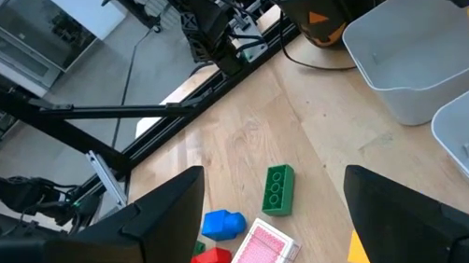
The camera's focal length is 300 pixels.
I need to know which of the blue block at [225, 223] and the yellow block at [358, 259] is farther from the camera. the blue block
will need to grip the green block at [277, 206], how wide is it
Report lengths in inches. 1.4 inches
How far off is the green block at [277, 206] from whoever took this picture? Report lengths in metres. 0.382 metres
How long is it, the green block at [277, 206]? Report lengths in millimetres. 69 millimetres
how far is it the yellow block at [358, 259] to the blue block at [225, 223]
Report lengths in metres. 0.185 metres
